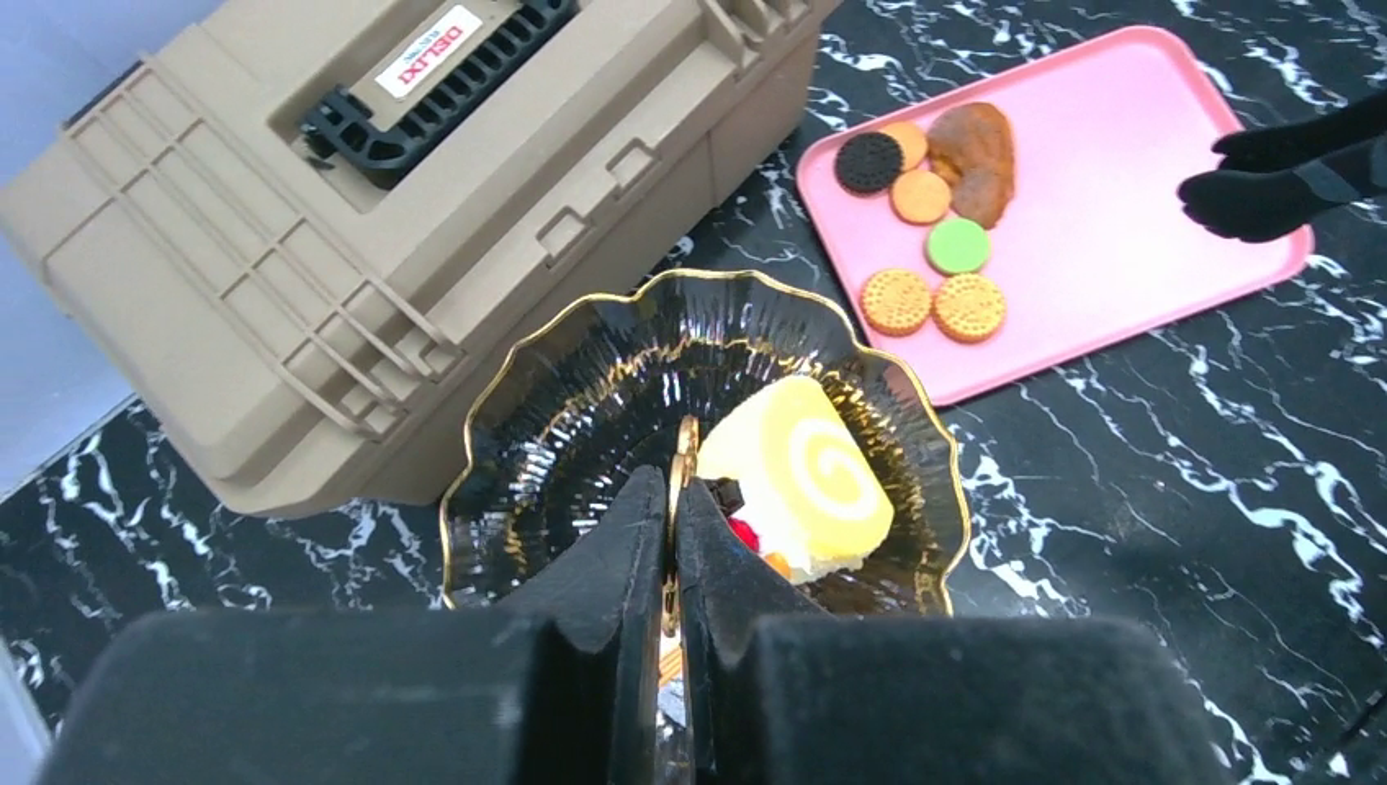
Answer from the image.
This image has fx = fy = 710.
<question>Which of the tray or the white dome cake is the shorter distance from the camera?</question>
<answer>the white dome cake</answer>
<question>The white dome cake: how wide?</question>
<answer>about 5.5 cm</answer>
